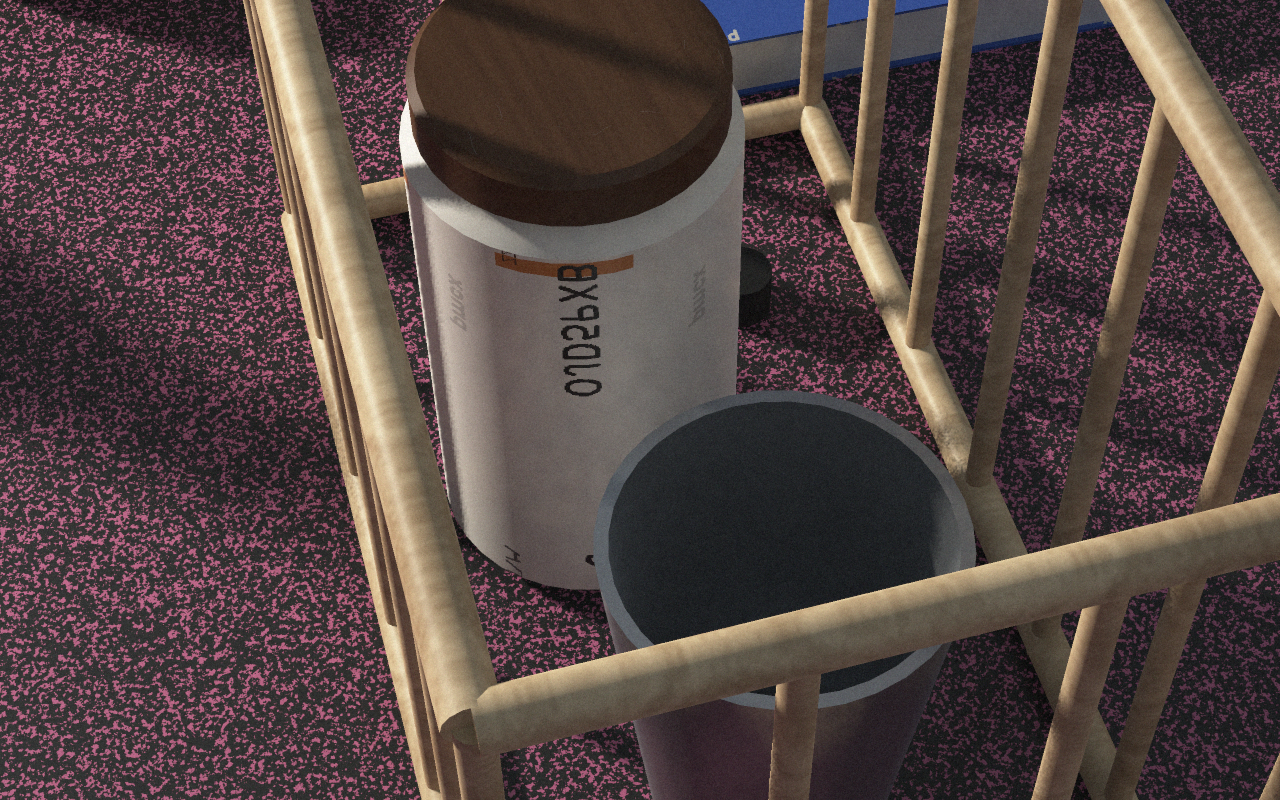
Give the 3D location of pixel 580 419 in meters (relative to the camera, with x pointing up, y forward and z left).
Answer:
(-0.004, 0.524, 0.013)

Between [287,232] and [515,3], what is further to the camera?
[287,232]

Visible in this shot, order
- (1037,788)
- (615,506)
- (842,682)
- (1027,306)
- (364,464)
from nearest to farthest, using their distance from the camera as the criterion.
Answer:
1. (1037,788)
2. (615,506)
3. (364,464)
4. (842,682)
5. (1027,306)

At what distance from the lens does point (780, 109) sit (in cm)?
67.2

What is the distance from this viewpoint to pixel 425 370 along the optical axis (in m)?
0.631

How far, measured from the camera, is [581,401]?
20.41 inches

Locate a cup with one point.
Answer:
(769, 547)

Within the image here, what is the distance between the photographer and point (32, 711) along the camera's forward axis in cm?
56.9

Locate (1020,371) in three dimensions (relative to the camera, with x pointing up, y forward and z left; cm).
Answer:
(0.8, 62.8, -10.3)

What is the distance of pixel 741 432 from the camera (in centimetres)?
49.3

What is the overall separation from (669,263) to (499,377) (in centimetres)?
5.3

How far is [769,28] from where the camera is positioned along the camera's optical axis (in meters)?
0.676

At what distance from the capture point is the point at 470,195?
477mm

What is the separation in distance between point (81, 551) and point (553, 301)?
17.5 cm

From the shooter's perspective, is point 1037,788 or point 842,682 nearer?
point 1037,788

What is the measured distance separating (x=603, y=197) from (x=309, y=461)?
0.174m

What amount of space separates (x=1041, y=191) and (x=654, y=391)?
0.315 feet

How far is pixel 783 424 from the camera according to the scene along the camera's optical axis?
493mm
